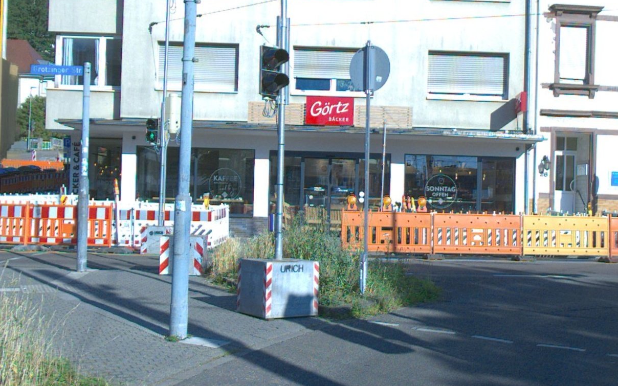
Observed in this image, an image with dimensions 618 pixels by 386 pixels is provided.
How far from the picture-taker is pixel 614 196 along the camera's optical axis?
25672mm

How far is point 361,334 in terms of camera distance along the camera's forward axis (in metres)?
8.54

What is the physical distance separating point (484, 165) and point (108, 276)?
1923 cm

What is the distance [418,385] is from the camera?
6.43 meters

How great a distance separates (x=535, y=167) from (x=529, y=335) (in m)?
17.4

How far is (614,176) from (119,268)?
17.0 m

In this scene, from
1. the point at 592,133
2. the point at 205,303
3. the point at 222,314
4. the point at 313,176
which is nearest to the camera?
the point at 222,314

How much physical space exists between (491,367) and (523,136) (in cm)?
1813

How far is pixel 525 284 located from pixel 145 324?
7.20 meters

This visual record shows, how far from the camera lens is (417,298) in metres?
11.2

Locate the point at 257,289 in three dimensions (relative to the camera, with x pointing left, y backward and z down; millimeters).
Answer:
(589, -9582, 1062)

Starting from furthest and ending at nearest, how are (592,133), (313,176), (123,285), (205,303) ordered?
(313,176)
(592,133)
(123,285)
(205,303)

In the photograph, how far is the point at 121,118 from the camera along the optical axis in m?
26.7

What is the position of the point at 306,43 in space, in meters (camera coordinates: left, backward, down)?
(0.08, -25.73, -4.43)

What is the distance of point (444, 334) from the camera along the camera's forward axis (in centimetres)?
865

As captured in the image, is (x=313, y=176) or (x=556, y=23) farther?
(x=313, y=176)

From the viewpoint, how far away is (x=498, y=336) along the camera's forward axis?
8.67 metres

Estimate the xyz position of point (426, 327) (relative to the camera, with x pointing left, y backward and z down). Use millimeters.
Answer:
(-1295, -9046, 1420)

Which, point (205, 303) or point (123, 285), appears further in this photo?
point (123, 285)

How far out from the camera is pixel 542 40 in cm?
2542

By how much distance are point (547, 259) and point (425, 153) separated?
7.45 m

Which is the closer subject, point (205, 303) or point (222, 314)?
point (222, 314)

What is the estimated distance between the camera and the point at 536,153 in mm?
25393
